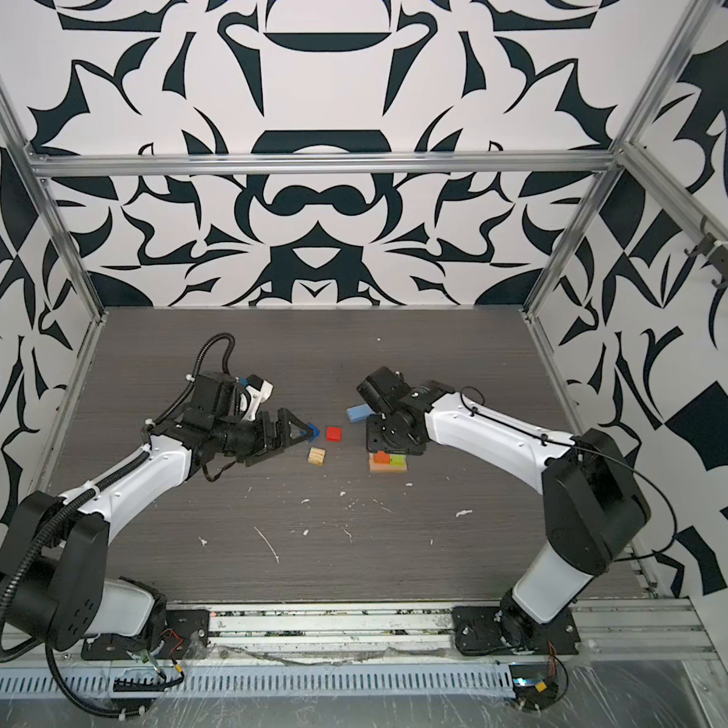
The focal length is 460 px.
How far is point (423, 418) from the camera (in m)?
0.633
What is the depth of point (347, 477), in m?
0.937
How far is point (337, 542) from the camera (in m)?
0.860
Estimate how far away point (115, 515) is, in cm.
49.6
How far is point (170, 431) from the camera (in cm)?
64.8
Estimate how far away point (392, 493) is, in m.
0.915
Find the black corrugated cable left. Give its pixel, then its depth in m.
(139, 454), 0.571 m
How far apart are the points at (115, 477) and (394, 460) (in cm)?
58.1
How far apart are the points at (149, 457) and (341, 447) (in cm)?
49.6
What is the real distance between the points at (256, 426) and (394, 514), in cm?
34.2
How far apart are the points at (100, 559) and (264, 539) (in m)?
0.443
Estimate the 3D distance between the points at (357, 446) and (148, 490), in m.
0.515
